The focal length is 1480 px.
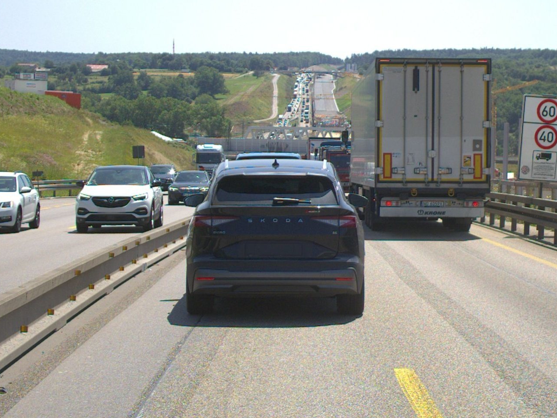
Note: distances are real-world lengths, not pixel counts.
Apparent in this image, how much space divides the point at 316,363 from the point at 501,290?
7.60 m

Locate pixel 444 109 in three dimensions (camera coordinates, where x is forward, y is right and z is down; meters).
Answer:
(32.79, 3.67, -2.20)

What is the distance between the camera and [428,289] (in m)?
18.8

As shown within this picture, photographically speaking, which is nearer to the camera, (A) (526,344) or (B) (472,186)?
(A) (526,344)

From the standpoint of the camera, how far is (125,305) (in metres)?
16.4

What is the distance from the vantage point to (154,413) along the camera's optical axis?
30.2 ft

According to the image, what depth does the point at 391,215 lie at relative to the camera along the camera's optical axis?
35.4 metres

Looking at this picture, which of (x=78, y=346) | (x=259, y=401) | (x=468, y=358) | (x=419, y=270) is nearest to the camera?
(x=259, y=401)

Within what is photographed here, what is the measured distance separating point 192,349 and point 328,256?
7.11ft

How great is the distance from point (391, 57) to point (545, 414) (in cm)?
2384

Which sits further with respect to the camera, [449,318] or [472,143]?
[472,143]

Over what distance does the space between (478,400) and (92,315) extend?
635 centimetres

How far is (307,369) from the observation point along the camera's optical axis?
1124 centimetres

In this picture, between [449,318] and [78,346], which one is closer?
[78,346]

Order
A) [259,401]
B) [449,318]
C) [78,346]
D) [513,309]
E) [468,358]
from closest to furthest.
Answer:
1. [259,401]
2. [468,358]
3. [78,346]
4. [449,318]
5. [513,309]

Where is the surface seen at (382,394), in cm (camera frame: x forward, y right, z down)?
(1010, 71, 126)

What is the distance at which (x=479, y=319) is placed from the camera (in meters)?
15.1

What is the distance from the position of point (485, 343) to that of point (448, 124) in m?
20.1

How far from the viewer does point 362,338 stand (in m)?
13.3

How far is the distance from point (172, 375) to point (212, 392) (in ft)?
3.32

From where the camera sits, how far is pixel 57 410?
30.5ft

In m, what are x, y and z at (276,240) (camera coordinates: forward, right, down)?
(14.02, -0.02, 0.29)

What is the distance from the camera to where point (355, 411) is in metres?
9.39
